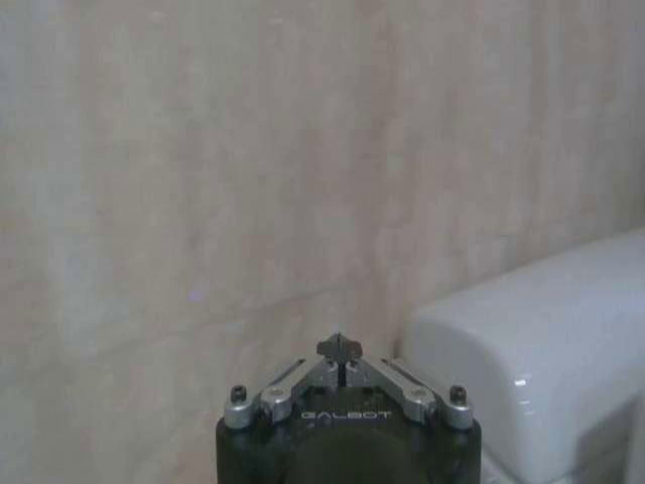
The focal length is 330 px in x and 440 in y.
> Tell me the distance from the viewpoint to the surface at x=270, y=143. Use a full sentence.
The surface at x=270, y=143 is at a depth of 0.294 metres.
> Tell me the distance from the viewpoint to the surface at x=519, y=36. Use a full sentence.
The surface at x=519, y=36 is at a depth of 0.396 metres.
> Tell me the distance from the viewpoint to the surface at x=46, y=170. Use a full sentence.
The surface at x=46, y=170 is at a depth of 0.237 metres.
> Tell me the distance from the viewpoint to the surface at x=595, y=245. Use a full sentence.
The surface at x=595, y=245 is at a depth of 0.413 metres.
> Tell me the distance from the viewpoint to the surface at x=624, y=382. Use a full sentence.
The surface at x=624, y=382 is at a depth of 0.240 metres.
> Tell me the distance from the viewpoint to the surface at x=622, y=139. Use a full sentence.
The surface at x=622, y=139 is at a depth of 0.518 metres.
> Depth reading at the surface at x=626, y=239? Use a full sentence.
The surface at x=626, y=239 lies at roughly 0.411 metres from the camera.
> Can you estimate how far the surface at x=270, y=143 is from the surface at x=519, y=36? Use a full sentence.
A string stretched from the surface at x=519, y=36 to the surface at x=270, y=143 would measure 0.329 metres.
